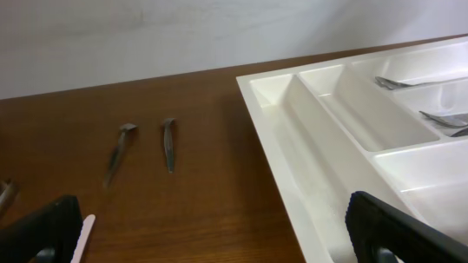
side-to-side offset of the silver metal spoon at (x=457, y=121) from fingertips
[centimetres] 30.9 centimetres to the right, more or less.
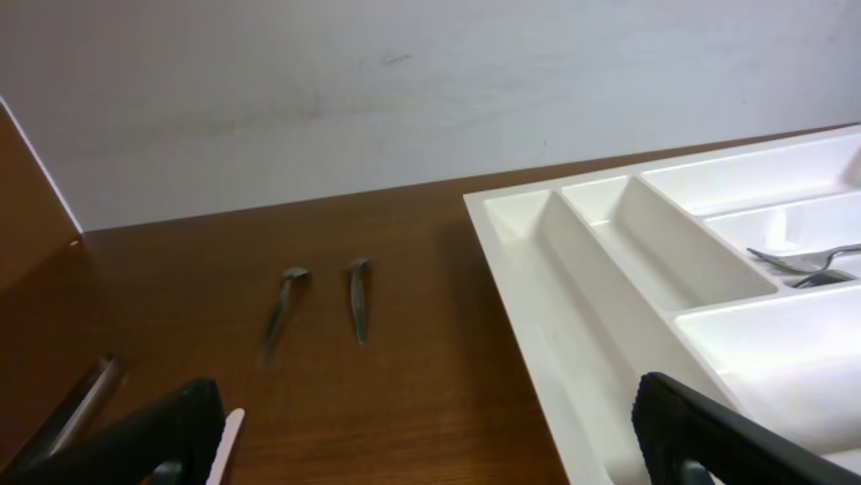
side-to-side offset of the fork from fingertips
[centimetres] 31.2 centimetres to the right, more or less.
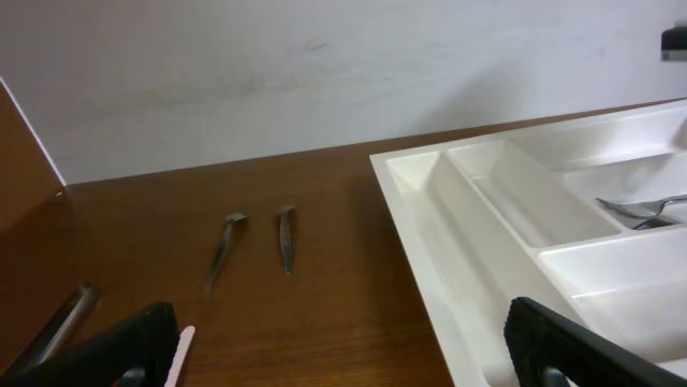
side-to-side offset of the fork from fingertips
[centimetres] 31.2 centimetres to the right, more or less.
